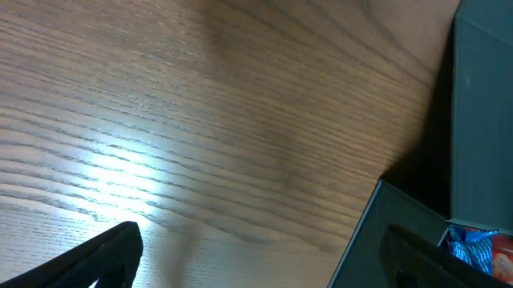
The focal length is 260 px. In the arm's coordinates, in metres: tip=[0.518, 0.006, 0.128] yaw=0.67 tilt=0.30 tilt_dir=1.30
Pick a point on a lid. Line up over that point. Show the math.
Lid: at (482, 189)
Where the gripper would land: (218, 140)
Error right in the image ≈ 0.201 m
Error up in the image ≈ -0.031 m
Image right, in the arm's axes = (cos(yaw), sin(yaw)) = (cos(0.67), sin(0.67)) = (0.784, 0.621)
Image up, in the arm's axes = (-sin(yaw), cos(yaw)) = (-0.621, 0.784)
Move = error right × image right + error up × image up = 0.201 × (0.784, 0.621) + (-0.031) × (-0.621, 0.784) = (0.177, 0.101) m
Target = tip + move = (0.518, 0.006) + (0.177, 0.101) = (0.695, 0.107) m
Length of the move = √(0.177² + 0.101²) = 0.204 m
Already lined up (within 0.02 m)? 0.204 ≥ 0.02, so no
